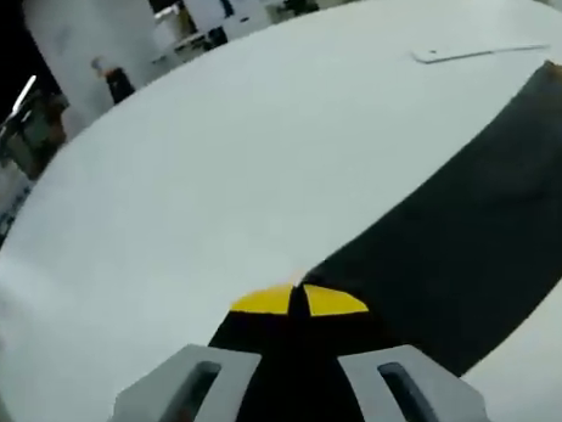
Of the two, the garment at (481, 220) and the flat strip at (478, 51), which is closest to the camera?

The garment.

Report the depth value at the surface at (485, 48). A rough figure will do.

I'd estimate 231 millimetres.

Please tell me the depth of the surface at (102, 320) as seen from the camera. A rough figure will do.

Its depth is about 195 millimetres.

What distance separates the surface at (341, 252) from the flat strip at (478, 51)? A rough figure will do.

approx 355 millimetres

How far is the white table at (239, 146) from me, looking through this camera? A rough figure will do.

Roughly 278 millimetres.

I want to know how far the surface at (341, 252) is from the camera. A rough figure will do.

Roughly 148 millimetres.

Depth to the surface at (139, 180), please. A rough figure will do.

About 327 millimetres.

